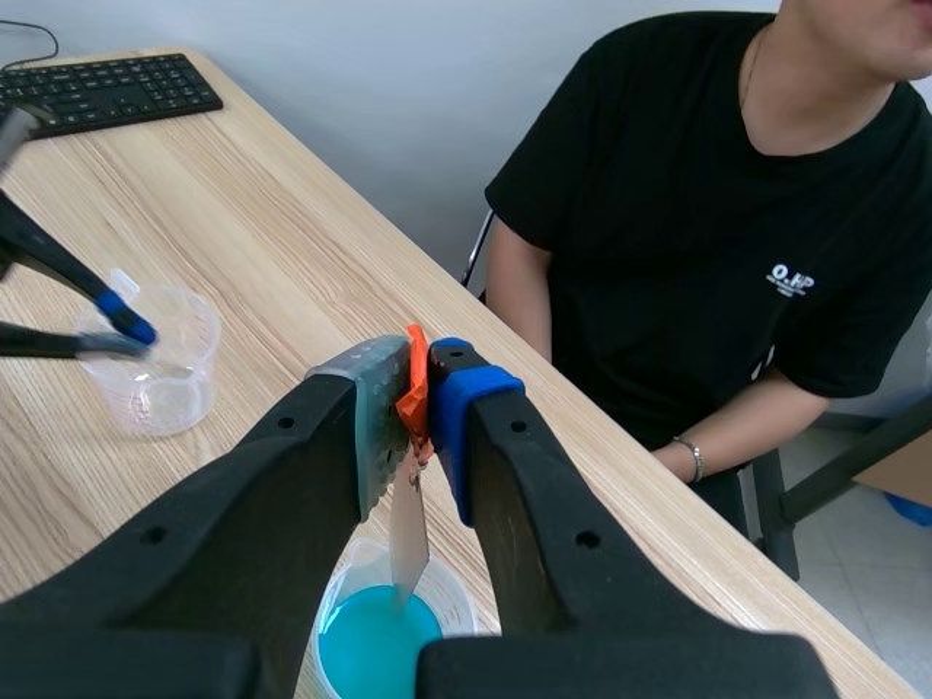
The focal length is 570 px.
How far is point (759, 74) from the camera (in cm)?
53.3
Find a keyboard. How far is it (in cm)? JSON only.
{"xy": [95, 95], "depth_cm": 65.7}
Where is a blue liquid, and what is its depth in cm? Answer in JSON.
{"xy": [370, 644], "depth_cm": 37.2}
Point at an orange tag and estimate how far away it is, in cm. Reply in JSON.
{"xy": [412, 407], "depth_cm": 11.8}
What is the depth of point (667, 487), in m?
0.530
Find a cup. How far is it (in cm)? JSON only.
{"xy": [160, 393], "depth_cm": 38.5}
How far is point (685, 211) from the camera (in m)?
0.615
